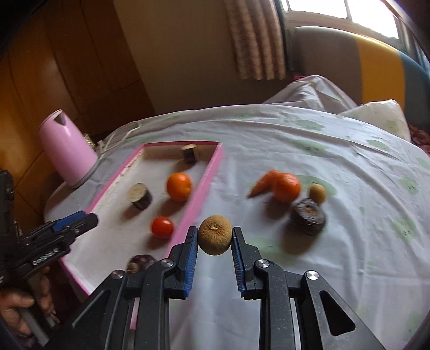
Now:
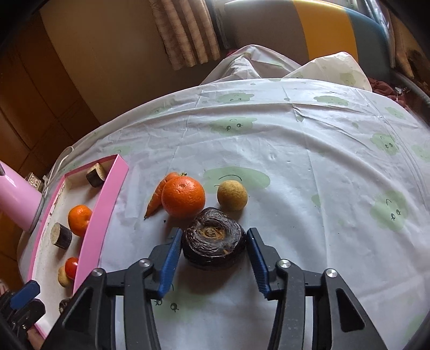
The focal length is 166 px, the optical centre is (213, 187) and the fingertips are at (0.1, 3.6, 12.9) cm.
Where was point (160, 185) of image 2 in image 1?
[266, 176]
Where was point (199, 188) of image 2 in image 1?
[299, 184]
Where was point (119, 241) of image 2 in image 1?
[220, 211]
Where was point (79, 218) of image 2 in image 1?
[182, 183]
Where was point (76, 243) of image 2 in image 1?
[160, 206]
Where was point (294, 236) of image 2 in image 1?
[348, 227]
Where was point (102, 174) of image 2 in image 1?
[198, 154]
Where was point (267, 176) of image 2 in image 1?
[335, 188]
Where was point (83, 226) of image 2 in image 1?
[185, 192]
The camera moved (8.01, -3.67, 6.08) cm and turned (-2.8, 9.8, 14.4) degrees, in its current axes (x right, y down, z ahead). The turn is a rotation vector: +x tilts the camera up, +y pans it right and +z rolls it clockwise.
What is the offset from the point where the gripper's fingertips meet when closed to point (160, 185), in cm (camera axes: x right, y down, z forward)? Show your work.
In image 1: (266, 176)
Lens distortion: small
Without the rotation = (266, 176) rotated by (2.8, -9.8, -14.4) degrees = (231, 159)
Disparity in x = 231 − 160 = 71 px
Pixels from centre = 231 − 213 = 18 px
Depth = (focal length × move right − pixels from centre × move ahead) ÷ disparity = (166 × 8.01 − 18 × 6.08) ÷ 71 = (1329.66 − 109.44) ÷ 71 = 1220.22 ÷ 71 = 17.2 cm
Right of the camera ≈ -5.8 cm
Down from the camera ≈ -0.3 cm
Offset = (right, down, depth) − fingertips = (-5.8, -0.3, 17.2) − (0.1, 3.6, 12.9) = (-5.9, -3.9, 4.3) cm
Is that point where the fingertips would close? no
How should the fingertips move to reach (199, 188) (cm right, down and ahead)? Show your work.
In image 1: (299, 184)
Lens distortion: too large to triangulate
Estimated depth ≈ 13.9 cm
Right of the camera = (x − centre x) × depth ÷ focal length = (199 − 213) × 13.9 ÷ 166 = -1.2 cm
Down from the camera = (y − centre y) × depth ÷ focal length = (188 − 187) × 13.9 ÷ 166 = 0.1 cm
Offset = (right, down, depth) − fingertips = (-1.2, 0.1, 13.9) − (0.1, 3.6, 12.9) = (-1.3, -3.5, 1.0) cm
Is that point where the fingertips would close? no
